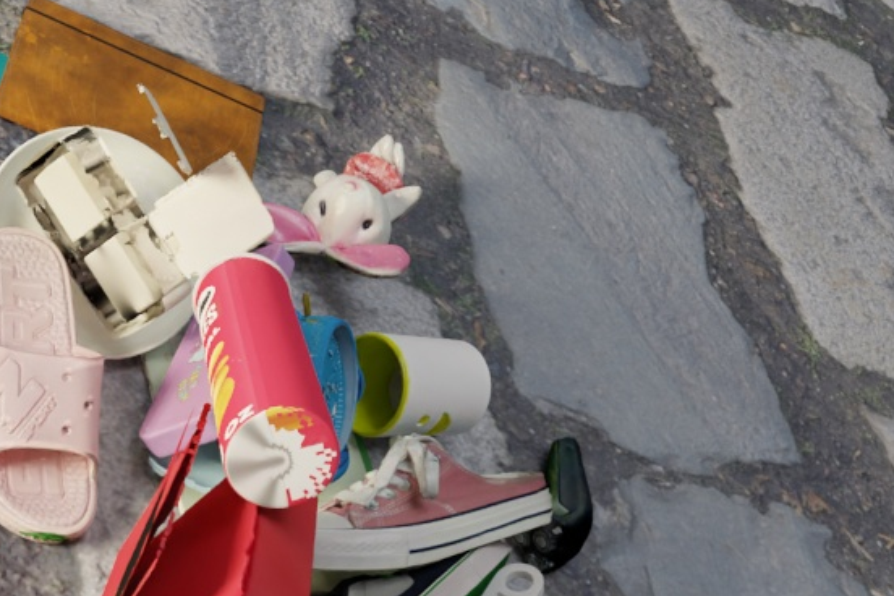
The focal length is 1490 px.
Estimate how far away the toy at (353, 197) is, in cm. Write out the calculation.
Edge pixels: (268, 204), (413, 204)
Real size parallel to the image plane ≈ 12.9 cm
Apparent size = 413 - 268 = 145 px
Depth = focal length · real size / apparent size = 1490 · 12.9 / 145 = 132.6 cm
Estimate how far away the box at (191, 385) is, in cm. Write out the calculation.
Edge pixels: (278, 239), (190, 482)
Real size parallel to the image plane ≈ 19.7 cm
Apparent size = √((278 - 190)² + (482 - 239)²) = 258 px
Depth = focal length · real size / apparent size = 1490 · 19.7 / 258 = 113.8 cm
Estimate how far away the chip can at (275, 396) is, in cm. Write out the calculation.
Edge pixels: (224, 260), (295, 504)
Real size parallel to the image plane ≈ 16.0 cm
Apparent size = √((295 - 224)² + (504 - 260)²) = 254 px
Depth = focal length · real size / apparent size = 1490 · 16.0 / 254 = 93.9 cm
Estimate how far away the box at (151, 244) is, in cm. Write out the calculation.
Edge pixels: (73, 269), (234, 154)
Real size parallel to the image plane ≈ 13.9 cm
Apparent size = √((234 - 73)² + (269 - 154)²) = 198 px
Depth = focal length · real size / apparent size = 1490 · 13.9 / 198 = 104.6 cm
